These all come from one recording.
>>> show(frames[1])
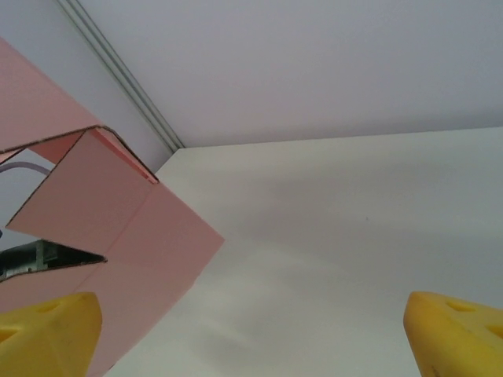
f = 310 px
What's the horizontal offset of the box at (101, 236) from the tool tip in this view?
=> left by 0.083 meters
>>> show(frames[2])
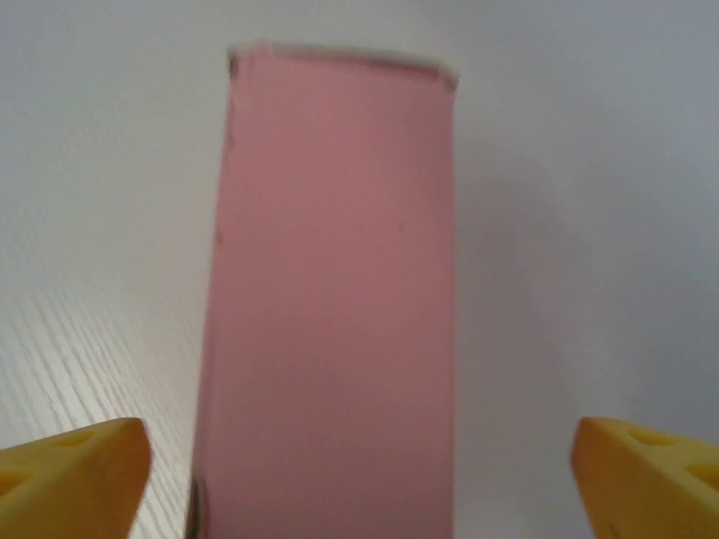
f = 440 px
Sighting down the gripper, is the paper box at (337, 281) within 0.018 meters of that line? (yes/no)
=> no
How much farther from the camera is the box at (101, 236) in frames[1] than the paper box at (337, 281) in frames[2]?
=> 0.085 meters
